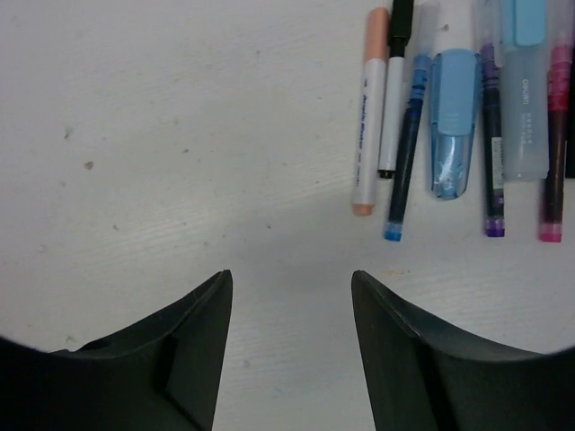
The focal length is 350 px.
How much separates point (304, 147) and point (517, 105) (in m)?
0.124

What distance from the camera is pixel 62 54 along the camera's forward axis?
239mm

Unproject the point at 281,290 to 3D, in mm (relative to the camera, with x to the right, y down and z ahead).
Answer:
(-8, 45, 229)

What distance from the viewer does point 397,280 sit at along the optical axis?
0.220 m

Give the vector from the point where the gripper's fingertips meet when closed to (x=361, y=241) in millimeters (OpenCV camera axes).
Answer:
(43, -5, 72)

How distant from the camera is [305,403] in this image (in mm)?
231

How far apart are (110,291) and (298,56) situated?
7.92 inches

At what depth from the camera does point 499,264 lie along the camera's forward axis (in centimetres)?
21.2

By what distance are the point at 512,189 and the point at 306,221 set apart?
0.125 meters

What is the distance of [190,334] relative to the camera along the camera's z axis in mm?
89

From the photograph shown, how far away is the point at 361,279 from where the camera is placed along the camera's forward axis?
133 millimetres

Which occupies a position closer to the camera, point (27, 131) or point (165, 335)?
point (165, 335)

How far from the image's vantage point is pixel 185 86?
0.230 metres

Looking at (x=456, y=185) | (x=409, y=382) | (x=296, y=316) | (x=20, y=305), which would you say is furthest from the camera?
(x=20, y=305)

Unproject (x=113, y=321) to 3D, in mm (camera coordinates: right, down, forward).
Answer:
(-126, 70, 244)

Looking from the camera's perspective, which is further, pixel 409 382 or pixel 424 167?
pixel 424 167

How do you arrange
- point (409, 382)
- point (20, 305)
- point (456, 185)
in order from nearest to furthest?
point (409, 382), point (456, 185), point (20, 305)

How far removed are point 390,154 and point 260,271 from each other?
10.9 cm

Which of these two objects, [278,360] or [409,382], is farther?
[278,360]

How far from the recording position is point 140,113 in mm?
234

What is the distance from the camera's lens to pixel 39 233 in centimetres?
24.7

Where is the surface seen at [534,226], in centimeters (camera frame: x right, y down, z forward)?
(14.3, 0.3, 20.9)

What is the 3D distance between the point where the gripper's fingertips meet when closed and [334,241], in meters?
0.079

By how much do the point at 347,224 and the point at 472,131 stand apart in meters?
0.090

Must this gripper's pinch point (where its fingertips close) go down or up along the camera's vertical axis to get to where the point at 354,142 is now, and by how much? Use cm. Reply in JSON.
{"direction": "up", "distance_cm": 6.7}

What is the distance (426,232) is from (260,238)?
0.339 feet

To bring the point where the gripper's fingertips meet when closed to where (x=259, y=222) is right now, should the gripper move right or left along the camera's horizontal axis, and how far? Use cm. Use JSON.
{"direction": "left", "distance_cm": 2.1}
